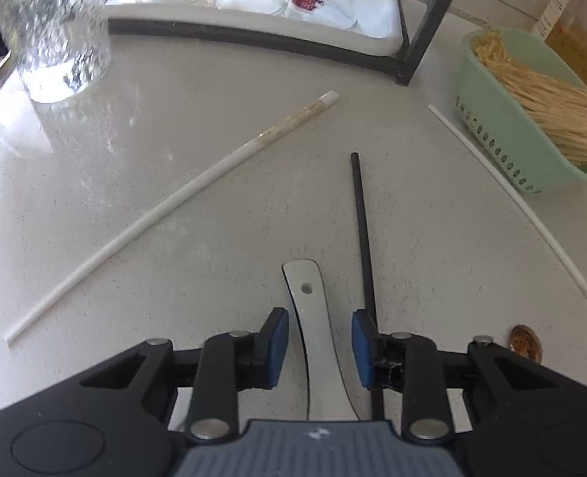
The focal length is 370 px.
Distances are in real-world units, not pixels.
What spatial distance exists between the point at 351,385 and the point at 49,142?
0.749ft

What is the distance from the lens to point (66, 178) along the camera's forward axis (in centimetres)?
18.9

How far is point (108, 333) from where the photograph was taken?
161mm

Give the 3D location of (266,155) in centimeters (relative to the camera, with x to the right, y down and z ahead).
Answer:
(-1.6, -4.9, 21.6)

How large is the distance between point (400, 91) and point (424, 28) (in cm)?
5.5

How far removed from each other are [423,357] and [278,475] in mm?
52

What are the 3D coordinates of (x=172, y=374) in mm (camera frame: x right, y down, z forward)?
(-32, 35, 90)

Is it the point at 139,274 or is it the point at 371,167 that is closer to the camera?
the point at 139,274

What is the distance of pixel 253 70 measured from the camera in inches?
9.57

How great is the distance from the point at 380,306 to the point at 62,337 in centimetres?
16.4

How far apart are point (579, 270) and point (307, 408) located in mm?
224

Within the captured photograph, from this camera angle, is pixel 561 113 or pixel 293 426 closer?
pixel 293 426

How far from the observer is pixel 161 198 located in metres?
0.193

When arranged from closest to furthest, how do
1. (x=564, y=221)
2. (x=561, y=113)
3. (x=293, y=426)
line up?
(x=293, y=426)
(x=561, y=113)
(x=564, y=221)

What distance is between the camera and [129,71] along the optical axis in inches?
8.98

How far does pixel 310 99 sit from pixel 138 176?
0.123 meters

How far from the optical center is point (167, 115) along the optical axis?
217mm

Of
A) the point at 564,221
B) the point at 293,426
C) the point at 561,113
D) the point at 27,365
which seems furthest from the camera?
the point at 564,221

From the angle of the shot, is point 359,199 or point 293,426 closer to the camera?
point 293,426

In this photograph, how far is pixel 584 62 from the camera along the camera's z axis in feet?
0.830

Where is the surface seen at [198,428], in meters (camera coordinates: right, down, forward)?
(-0.018, 0.034, 0.060)

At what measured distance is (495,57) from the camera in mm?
217

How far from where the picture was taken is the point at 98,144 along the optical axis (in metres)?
0.202
